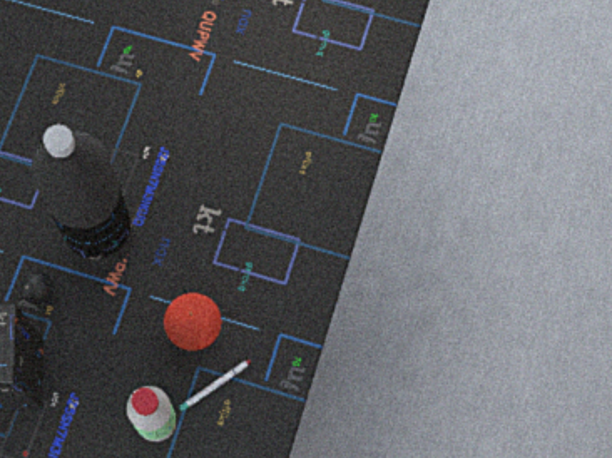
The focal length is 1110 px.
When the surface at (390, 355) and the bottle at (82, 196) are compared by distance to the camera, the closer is the bottle at (82, 196).
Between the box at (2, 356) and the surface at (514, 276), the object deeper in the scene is the surface at (514, 276).
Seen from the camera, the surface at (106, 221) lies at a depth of 1.29 m.
